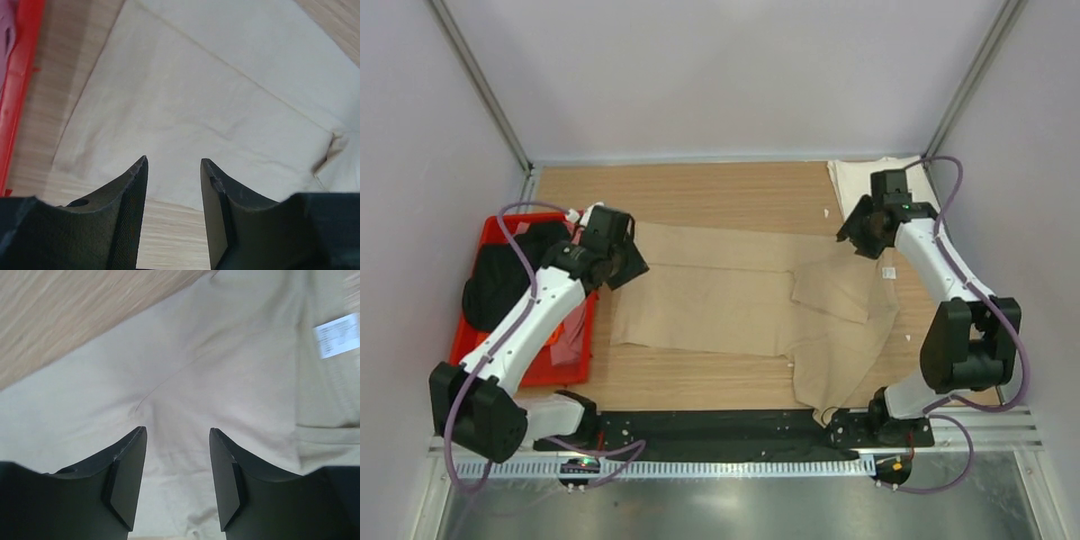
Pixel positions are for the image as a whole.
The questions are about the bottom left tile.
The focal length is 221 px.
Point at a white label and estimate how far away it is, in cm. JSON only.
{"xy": [337, 342], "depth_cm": 20.5}
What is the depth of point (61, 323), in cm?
28.9
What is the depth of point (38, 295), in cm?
28.5
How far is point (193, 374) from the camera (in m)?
0.26
